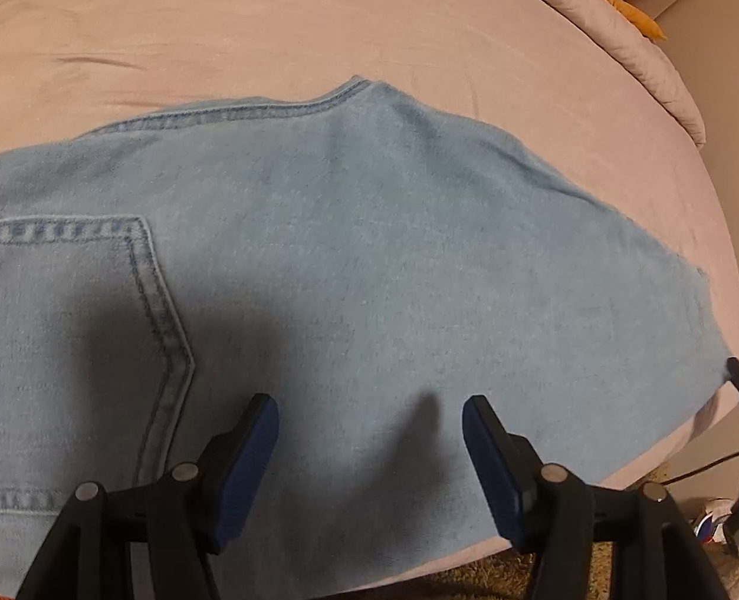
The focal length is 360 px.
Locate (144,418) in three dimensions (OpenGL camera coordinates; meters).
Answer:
(-0.073, -0.038, -0.096)

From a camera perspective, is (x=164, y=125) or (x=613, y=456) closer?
(x=164, y=125)

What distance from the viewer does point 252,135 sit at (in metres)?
0.131

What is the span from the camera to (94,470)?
0.083m

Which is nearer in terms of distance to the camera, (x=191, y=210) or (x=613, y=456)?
(x=191, y=210)

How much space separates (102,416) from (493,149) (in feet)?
0.674

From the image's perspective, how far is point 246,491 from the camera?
80 mm

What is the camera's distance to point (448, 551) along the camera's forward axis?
4.89 inches

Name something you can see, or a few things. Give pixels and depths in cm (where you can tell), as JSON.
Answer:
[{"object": "pink bed", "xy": [314, 30], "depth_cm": 18.0}, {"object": "rolled pink duvet", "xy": [610, 24]}, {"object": "back pocket", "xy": [56, 361]}]

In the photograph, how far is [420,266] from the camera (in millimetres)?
156

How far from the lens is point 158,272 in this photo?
0.107 meters

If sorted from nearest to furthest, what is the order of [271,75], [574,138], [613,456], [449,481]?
[449,481] < [271,75] < [613,456] < [574,138]

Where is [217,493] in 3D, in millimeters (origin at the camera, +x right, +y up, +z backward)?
(-33, -42, -66)

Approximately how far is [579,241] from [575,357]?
0.262ft

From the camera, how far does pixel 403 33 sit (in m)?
0.210

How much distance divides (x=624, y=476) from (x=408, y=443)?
183 millimetres

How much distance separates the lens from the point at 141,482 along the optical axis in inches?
3.51

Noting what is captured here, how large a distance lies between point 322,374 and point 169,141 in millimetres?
108
